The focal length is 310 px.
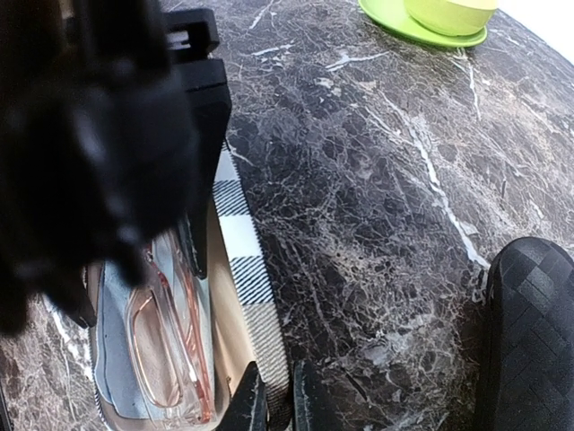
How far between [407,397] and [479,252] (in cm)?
9.5

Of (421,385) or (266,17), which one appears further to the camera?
(266,17)

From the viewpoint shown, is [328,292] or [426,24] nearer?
[328,292]

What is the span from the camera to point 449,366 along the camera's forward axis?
5.20 inches

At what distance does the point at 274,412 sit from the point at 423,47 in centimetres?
32.5

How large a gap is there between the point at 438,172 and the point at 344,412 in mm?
157

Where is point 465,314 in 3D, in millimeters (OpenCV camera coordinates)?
(104, 55, 144)

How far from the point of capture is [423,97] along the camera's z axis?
22.0cm

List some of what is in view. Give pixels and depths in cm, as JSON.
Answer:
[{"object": "black bumpy case", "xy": [529, 333], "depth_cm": 10.4}]

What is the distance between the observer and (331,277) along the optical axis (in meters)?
0.16

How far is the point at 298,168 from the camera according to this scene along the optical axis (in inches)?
7.68

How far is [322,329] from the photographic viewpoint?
14.9 cm

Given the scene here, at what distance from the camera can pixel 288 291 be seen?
16.0cm

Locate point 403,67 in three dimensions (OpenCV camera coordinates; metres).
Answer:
(0.112, -0.133, 0.238)

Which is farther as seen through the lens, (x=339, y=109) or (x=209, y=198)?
(x=339, y=109)

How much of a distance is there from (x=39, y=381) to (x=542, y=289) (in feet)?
0.98

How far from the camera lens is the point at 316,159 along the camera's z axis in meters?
0.20

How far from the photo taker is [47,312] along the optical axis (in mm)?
161
